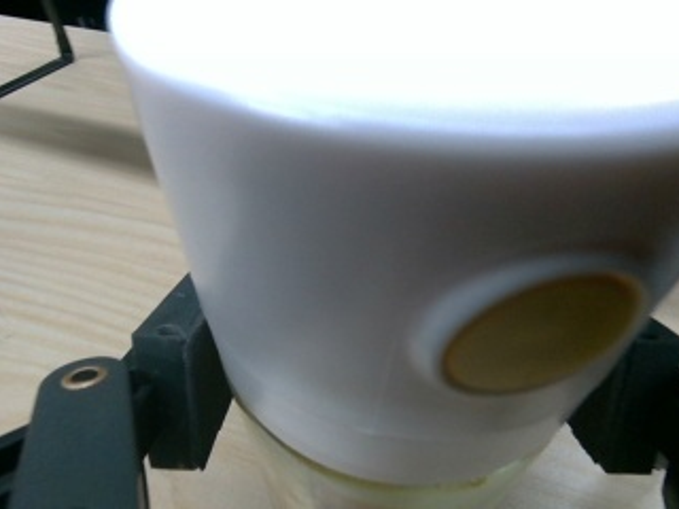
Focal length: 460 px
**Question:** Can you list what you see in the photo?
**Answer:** A white tapered object with a brownish-gold oval spot, dark gripper jaws, a wood-grain surface

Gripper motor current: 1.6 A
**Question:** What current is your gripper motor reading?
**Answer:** The gripper motor current reads 1.6 A.

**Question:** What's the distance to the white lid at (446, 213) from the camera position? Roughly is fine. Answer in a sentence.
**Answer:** The z-distance from the camera to the white lid at (446, 213) is 4 cm.

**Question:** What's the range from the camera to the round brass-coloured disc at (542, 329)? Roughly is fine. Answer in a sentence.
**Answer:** In this image, the depth of the round brass-coloured disc at (542, 329) is roughly 5 cm.

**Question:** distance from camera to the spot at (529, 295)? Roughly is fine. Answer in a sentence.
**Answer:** The range from the camera to the spot at (529, 295) is 5 cm.

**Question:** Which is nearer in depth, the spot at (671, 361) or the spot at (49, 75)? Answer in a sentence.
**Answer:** Looking at the spot at (671, 361) and the spot at (49, 75), what sits nearer the lens is the spot at (671, 361).

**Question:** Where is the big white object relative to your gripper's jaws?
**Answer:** The white object is between the two dark jaws.

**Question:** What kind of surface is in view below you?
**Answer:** It is a light surface with a wood grain.

